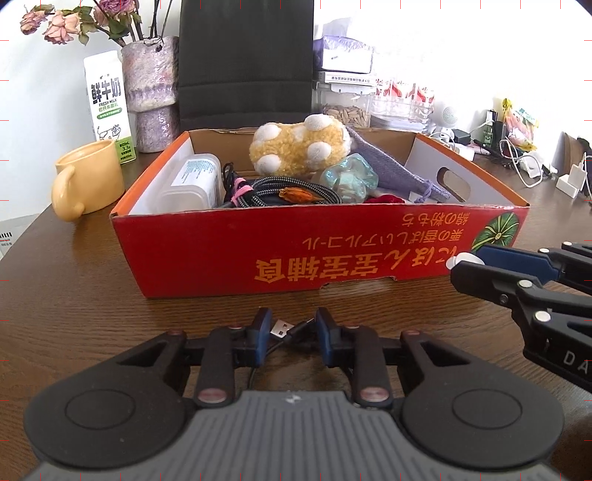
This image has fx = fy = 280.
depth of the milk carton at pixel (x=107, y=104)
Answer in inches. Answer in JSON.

{"answer_in": 14.5}

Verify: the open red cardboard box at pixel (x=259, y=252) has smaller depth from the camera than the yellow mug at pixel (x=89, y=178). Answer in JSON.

{"answer": true}

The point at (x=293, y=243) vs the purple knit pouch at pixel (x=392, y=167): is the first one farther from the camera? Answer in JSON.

{"answer": false}

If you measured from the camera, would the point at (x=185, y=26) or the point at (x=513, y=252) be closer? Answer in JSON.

{"answer": "point at (x=513, y=252)"}

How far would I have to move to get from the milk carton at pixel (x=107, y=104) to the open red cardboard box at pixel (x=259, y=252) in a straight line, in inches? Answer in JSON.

{"answer_in": 18.1}

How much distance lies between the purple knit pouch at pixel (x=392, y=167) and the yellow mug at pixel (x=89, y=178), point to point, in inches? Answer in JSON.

{"answer_in": 13.8}

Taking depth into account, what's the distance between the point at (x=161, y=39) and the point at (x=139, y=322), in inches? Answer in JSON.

{"answer_in": 19.4}

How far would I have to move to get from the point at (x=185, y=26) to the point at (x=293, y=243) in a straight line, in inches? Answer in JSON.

{"answer_in": 19.3}

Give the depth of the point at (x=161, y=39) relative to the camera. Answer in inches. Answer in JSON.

{"answer_in": 14.0}

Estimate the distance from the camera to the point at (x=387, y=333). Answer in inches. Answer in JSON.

{"answer_in": 6.5}

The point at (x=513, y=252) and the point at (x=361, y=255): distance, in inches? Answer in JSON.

{"answer_in": 4.0}

